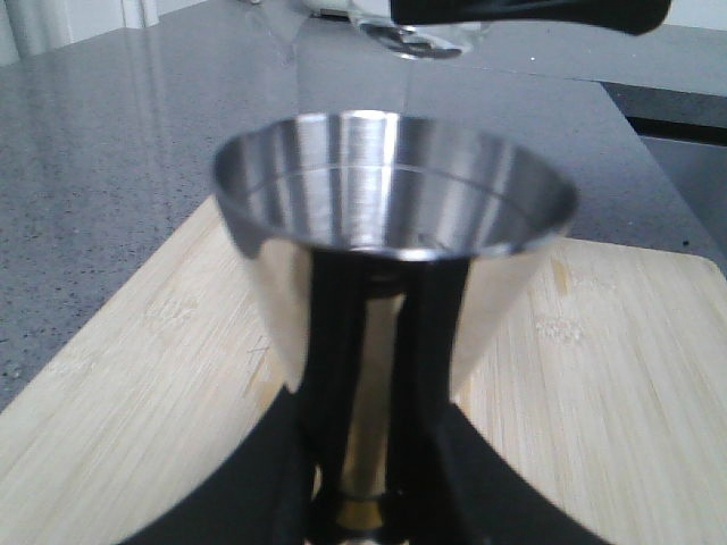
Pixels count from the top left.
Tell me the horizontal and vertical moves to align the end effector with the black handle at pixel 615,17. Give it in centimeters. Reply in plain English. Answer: Needs 6.8cm to the right and 7.7cm up to point at the black handle at pixel 615,17.
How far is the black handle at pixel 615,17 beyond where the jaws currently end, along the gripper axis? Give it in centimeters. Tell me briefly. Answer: Something like 6.5cm.
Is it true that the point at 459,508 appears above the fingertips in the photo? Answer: No.
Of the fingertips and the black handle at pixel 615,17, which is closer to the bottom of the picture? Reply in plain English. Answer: The fingertips are closer to the bottom edge than the black handle at pixel 615,17.
